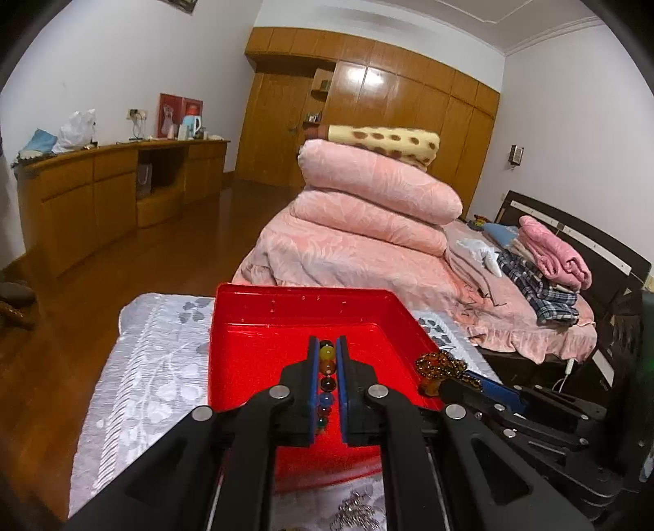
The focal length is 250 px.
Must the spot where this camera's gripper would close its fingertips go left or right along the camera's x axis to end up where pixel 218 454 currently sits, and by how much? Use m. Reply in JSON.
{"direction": "left", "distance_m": 0.033}

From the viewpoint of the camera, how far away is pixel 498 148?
2402 millimetres

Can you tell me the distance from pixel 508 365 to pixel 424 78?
3.353 m

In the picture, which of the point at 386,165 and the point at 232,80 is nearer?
the point at 386,165

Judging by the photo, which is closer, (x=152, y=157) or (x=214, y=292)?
(x=214, y=292)

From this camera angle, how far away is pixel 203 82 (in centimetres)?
187.6

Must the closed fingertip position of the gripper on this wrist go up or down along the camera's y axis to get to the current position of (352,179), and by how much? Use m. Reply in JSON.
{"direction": "up", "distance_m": 0.378}

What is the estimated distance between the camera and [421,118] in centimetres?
258.5

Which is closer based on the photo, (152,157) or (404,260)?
(404,260)

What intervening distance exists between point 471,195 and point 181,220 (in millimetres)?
3501

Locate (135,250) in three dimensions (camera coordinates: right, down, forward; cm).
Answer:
(-117.3, -17.1, 120.7)

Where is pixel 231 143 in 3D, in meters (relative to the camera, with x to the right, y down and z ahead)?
(-1.406, -1.997, 3.131)

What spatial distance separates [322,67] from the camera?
8.299ft

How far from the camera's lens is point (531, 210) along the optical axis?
176.8cm

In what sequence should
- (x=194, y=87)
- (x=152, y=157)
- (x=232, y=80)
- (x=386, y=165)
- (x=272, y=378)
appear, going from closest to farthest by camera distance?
(x=272, y=378) < (x=386, y=165) < (x=152, y=157) < (x=194, y=87) < (x=232, y=80)

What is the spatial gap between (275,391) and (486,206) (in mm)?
3407

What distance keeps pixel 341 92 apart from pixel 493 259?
2.779 metres

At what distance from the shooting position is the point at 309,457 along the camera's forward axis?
18.9 centimetres

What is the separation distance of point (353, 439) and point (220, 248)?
164.1 centimetres

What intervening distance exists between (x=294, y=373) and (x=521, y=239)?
4.549ft

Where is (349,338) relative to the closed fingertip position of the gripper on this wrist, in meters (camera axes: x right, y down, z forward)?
(0.033, 0.052, 0.225)

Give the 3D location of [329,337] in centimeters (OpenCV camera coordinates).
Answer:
(0.3, 8.3, 34.6)

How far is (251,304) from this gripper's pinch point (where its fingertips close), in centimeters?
20.6

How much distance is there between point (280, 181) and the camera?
11.707 ft

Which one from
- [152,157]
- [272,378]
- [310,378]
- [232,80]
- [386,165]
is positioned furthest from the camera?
[232,80]

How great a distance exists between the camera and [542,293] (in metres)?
0.783

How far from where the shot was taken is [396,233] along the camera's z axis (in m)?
0.901
